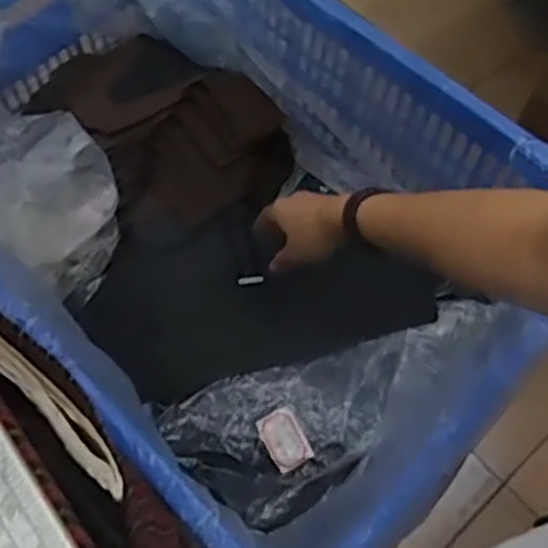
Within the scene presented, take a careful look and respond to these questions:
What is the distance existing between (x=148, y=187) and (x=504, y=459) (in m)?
0.663

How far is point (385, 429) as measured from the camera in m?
0.695

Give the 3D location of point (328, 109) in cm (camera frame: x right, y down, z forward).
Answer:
(5.8, -17.7, 77.9)

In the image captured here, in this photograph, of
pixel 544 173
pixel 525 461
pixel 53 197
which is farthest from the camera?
pixel 525 461

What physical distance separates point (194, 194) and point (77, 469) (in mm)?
408

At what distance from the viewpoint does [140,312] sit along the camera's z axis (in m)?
0.763

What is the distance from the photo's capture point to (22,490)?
1.044 ft

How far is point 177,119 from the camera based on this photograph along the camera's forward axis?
753 millimetres

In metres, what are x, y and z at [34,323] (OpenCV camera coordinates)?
(-0.173, 0.034, 0.538)

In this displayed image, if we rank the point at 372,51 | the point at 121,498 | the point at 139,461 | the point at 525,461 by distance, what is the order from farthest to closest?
the point at 525,461 > the point at 372,51 > the point at 139,461 > the point at 121,498

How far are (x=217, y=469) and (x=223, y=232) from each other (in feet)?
0.753

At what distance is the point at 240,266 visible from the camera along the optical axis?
757mm

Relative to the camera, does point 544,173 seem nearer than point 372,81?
Yes

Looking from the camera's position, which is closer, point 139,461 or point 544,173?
point 139,461

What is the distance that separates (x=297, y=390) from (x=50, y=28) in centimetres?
45.8

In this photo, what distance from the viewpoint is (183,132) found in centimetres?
75.5

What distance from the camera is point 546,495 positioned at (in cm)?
107.2

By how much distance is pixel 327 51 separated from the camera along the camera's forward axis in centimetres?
72.7

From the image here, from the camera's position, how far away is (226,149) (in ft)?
2.503

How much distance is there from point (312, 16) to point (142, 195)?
246 mm

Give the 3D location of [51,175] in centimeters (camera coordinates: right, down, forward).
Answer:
(-22.0, -9.9, 72.4)

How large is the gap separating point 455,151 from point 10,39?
1.506 feet

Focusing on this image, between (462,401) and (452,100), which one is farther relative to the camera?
(452,100)
